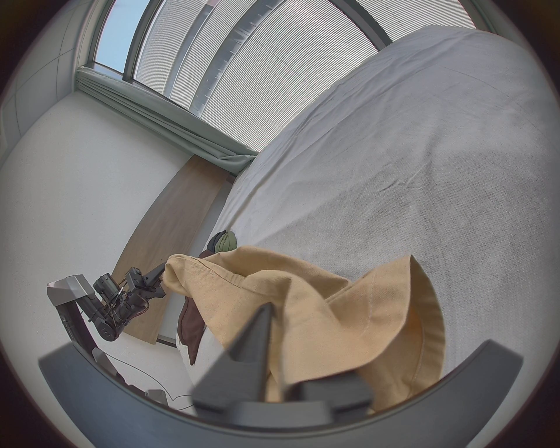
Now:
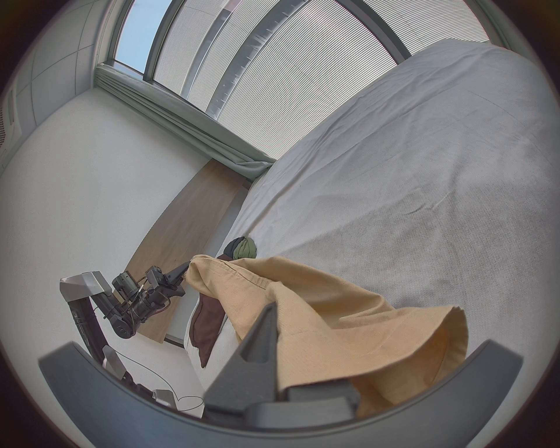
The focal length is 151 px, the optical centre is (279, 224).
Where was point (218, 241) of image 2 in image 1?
[204, 237]
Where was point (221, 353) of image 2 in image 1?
[206, 349]
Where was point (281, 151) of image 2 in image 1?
[264, 144]
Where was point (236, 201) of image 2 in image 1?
[220, 197]
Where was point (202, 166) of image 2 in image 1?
[185, 163]
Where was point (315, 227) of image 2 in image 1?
[289, 214]
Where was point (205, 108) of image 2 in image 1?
[188, 105]
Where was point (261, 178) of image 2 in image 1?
[244, 171]
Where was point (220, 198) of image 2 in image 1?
[204, 194]
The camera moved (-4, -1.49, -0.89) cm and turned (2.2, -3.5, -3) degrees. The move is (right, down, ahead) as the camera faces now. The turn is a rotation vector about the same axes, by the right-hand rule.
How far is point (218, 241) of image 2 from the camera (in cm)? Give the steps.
Match in image 1: (204, 237)
Lens distortion: small
Corrected for the turn = (204, 237) rotated by (-2.2, 3.5, 3) degrees = (214, 239)
Disparity in x = 214 - 218 = -4 px, too small to triangulate
Estimated depth ≈ 110.6 cm
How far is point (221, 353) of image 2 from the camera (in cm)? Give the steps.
Match in image 1: (206, 349)
Lens distortion: too large to triangulate
Estimated depth ≈ 33.6 cm
